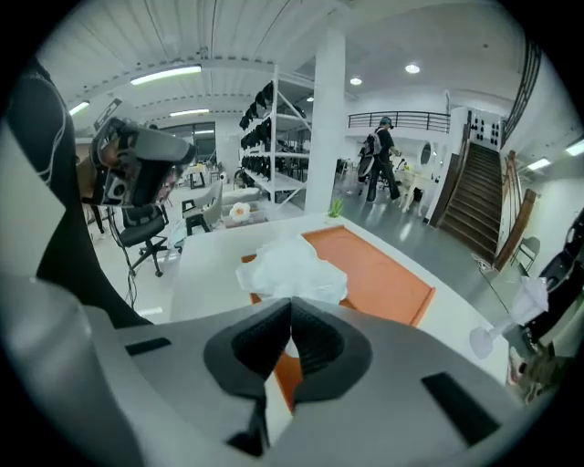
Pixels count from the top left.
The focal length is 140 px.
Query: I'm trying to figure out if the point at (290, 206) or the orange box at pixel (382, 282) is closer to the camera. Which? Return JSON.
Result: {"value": "orange box at pixel (382, 282)"}
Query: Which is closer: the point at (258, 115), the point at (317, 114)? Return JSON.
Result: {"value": "point at (317, 114)"}
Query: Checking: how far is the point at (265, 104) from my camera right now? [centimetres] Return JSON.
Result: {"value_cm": 122}
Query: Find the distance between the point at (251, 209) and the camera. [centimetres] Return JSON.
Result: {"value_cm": 214}
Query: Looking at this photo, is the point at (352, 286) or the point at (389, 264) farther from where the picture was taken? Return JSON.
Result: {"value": "point at (389, 264)"}
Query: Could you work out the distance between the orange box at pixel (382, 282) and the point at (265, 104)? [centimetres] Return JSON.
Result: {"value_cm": 189}
